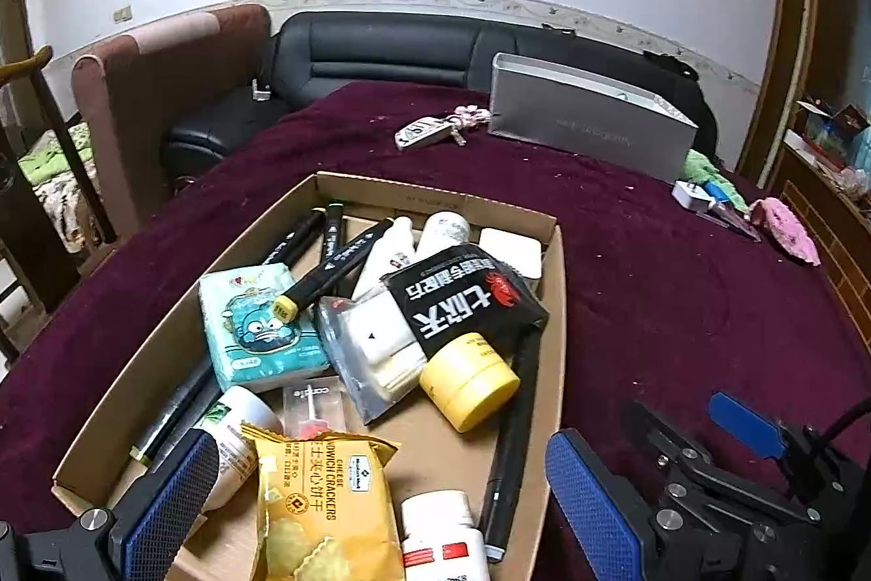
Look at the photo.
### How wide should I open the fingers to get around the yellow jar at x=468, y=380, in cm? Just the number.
3.8

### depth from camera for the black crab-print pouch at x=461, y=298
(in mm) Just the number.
203

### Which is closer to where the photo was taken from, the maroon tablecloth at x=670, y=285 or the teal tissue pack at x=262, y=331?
teal tissue pack

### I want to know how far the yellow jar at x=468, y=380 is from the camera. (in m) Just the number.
0.173

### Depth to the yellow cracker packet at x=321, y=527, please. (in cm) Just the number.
12.3

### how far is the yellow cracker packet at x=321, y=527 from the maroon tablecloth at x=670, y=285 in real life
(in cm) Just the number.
33.7

